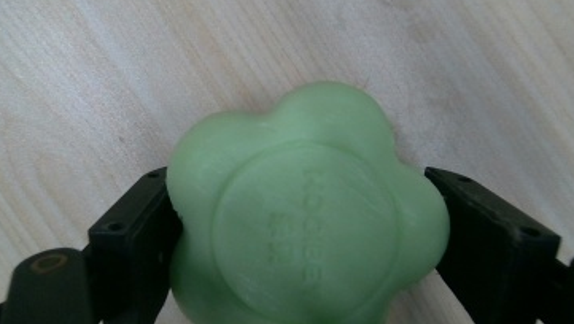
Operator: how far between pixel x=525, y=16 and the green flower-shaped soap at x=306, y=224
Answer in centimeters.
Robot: They're about 9.6 cm apart.
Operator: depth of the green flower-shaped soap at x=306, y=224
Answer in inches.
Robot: Somewhere near 2.4 in.
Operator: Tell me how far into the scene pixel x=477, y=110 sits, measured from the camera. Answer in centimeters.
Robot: Maybe 10.7 cm.
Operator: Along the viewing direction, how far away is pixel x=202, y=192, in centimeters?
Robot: About 6.4 cm.
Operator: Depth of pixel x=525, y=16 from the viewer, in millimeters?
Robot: Depth: 105 mm.
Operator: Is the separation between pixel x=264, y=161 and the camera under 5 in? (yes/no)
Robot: Yes
